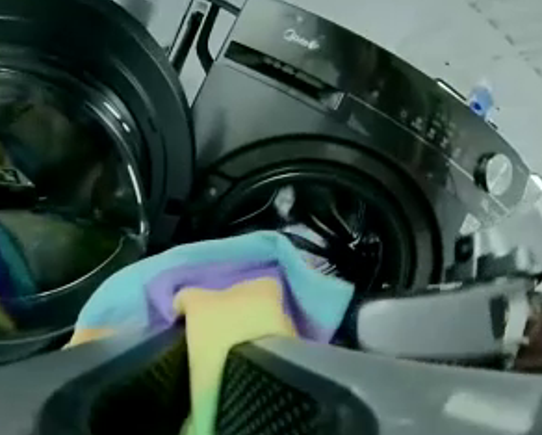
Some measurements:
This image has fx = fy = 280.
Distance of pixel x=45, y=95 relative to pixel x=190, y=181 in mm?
about 230 millimeters

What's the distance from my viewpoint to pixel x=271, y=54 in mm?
about 387 millimeters

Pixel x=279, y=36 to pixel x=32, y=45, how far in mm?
about 340 millimeters

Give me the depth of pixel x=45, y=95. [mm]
about 165 millimeters

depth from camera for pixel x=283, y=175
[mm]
about 439 millimeters

